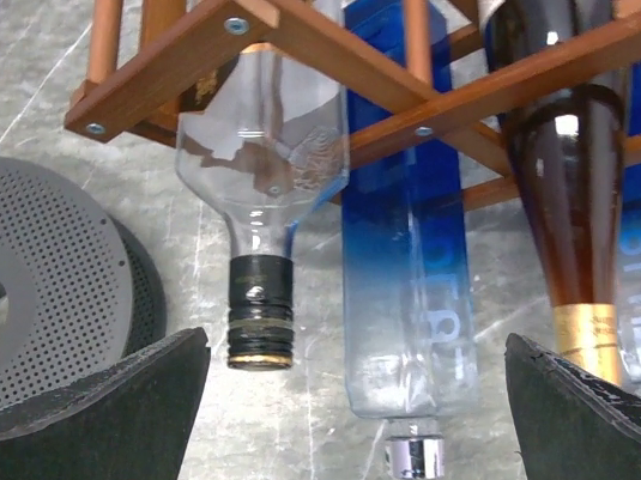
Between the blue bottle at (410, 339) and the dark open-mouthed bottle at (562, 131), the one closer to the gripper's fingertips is the blue bottle.
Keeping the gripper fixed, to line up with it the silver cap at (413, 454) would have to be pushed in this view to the left.
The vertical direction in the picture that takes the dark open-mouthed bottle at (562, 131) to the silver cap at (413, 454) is down.
